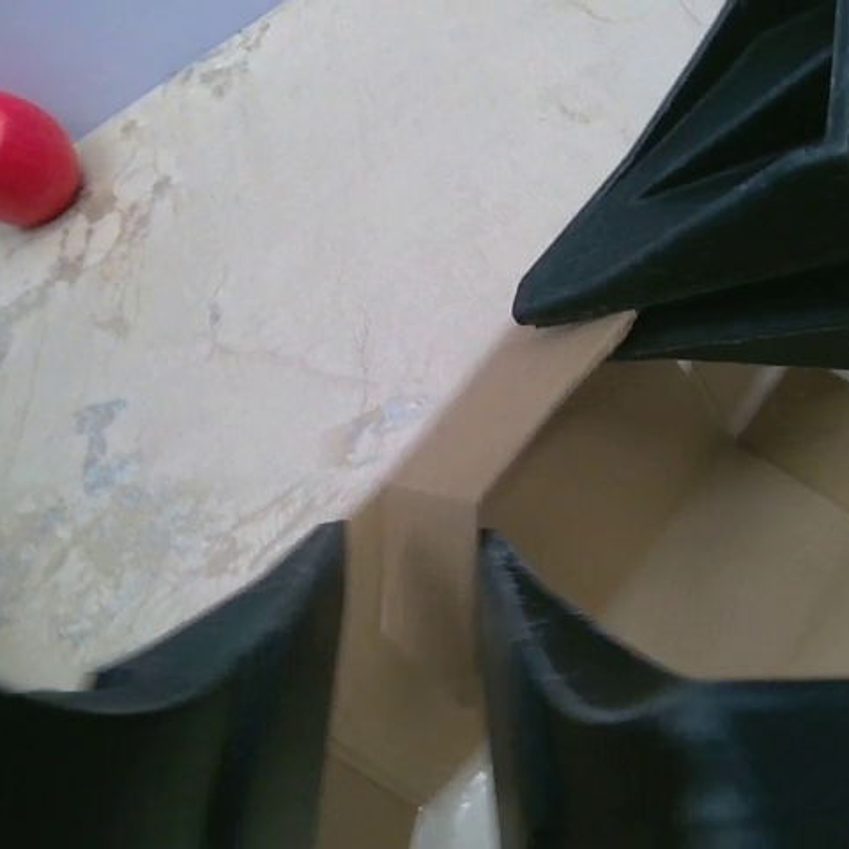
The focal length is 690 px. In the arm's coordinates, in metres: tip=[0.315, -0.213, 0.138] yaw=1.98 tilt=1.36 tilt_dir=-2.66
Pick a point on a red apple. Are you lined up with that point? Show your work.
Red apple: at (6, 158)
Going straight down, the gripper lands at: (420, 554)
Error right in the picture ≈ -0.287 m
Error up in the picture ≈ 0.291 m
Picture right, in the arm's axes = (cos(yaw), sin(yaw)) = (cos(1.98), sin(1.98)) = (-0.398, 0.917)
Picture up, in the arm's axes = (-sin(yaw), cos(yaw)) = (-0.917, -0.398)
Move = error right * picture right + error up * picture up = -0.287 * (-0.398, 0.917) + 0.291 * (-0.917, -0.398) = (-0.153, -0.379) m
New position = tip + move = (0.315, -0.213) + (-0.153, -0.379) = (0.162, -0.592) m
Distance to move = sqrt((-0.153)^2 + (-0.379)^2) = 0.409 m
Lined up (within 0.02 m)? 0.409 >= 0.02, so no
